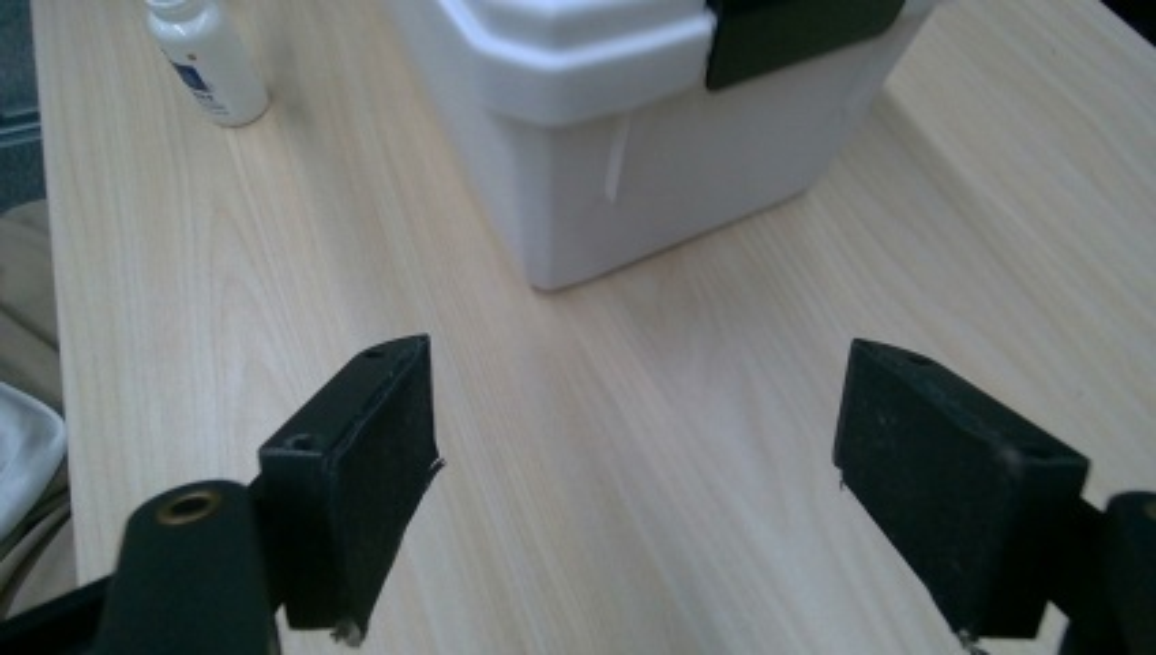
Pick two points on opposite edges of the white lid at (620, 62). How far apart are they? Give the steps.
Actual span: about 5.8 cm
Edge pixels: (475, 62), (704, 62)
Span in pixels = 704 - 475 = 229 px
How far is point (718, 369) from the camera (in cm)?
25.0
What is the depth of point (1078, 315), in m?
0.270
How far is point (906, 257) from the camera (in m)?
0.279
